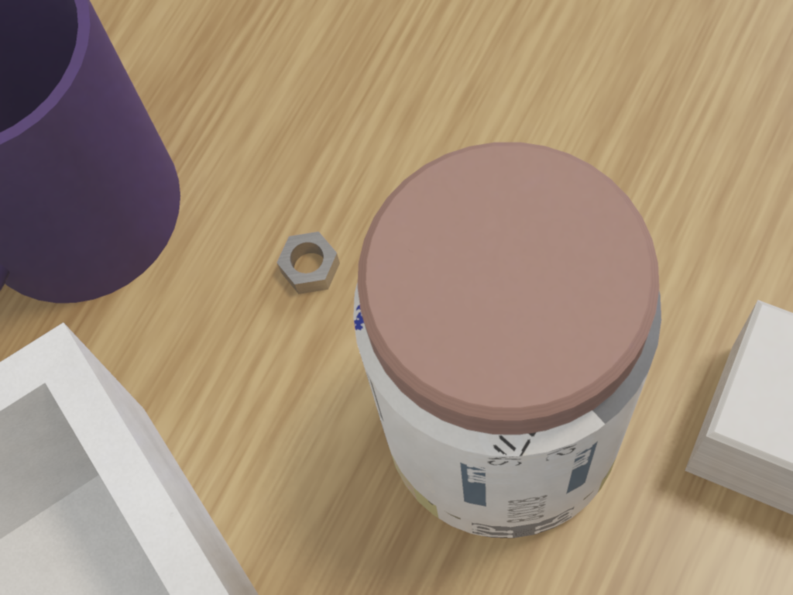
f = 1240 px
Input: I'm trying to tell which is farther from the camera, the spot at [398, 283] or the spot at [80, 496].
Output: the spot at [80, 496]
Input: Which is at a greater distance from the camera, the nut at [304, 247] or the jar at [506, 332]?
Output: the nut
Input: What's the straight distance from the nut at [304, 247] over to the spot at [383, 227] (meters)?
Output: 0.127 m
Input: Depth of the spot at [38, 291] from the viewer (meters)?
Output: 0.379 m
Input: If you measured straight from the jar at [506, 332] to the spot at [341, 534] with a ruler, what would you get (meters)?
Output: 0.128 m
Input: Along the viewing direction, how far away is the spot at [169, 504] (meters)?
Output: 0.283 m
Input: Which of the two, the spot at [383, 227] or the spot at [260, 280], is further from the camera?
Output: the spot at [260, 280]
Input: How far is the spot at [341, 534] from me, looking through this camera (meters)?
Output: 0.354 m
